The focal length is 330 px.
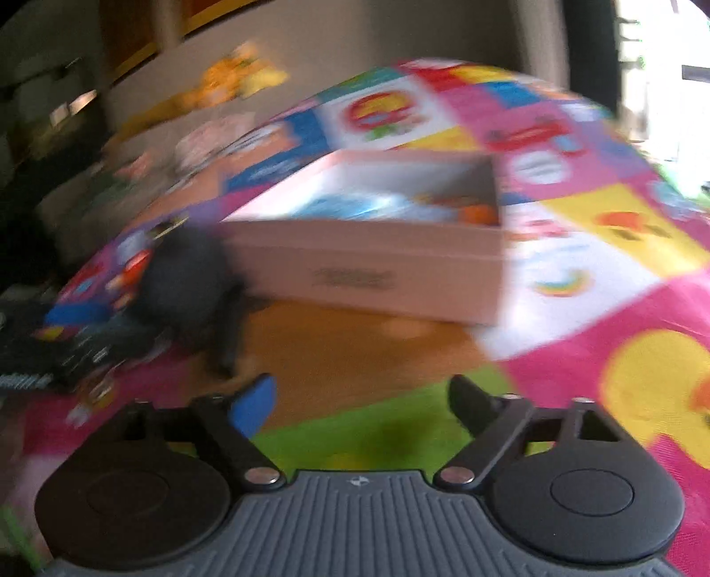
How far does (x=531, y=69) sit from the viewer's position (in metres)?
0.702

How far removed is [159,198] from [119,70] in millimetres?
2279

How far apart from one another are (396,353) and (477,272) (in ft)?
0.218

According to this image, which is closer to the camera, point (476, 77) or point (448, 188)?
point (448, 188)

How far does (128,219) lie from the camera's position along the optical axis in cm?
104.6

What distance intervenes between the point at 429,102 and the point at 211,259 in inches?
18.41

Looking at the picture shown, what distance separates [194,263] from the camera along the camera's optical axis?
21.7cm

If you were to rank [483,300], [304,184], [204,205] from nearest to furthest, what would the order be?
[483,300] → [304,184] → [204,205]

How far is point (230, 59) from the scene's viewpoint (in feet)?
4.199

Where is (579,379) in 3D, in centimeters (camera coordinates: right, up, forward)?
(12.5, -4.5, 15.4)

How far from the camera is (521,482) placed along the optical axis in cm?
5.1

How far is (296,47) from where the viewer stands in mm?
1208

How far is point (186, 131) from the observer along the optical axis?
4.654 feet

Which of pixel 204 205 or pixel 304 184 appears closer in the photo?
pixel 304 184

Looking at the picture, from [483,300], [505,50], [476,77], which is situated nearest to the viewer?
[483,300]

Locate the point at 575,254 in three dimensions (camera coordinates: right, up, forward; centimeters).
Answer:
(19.1, 4.0, 24.6)

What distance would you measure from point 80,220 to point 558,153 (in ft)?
6.087

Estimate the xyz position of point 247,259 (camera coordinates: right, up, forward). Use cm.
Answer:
(-8.3, 3.0, 23.7)

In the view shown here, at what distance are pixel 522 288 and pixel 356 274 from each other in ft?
0.400

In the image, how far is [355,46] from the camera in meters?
1.146

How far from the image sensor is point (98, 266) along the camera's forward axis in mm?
393

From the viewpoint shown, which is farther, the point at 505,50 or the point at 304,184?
the point at 505,50

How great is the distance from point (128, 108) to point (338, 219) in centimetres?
253.2
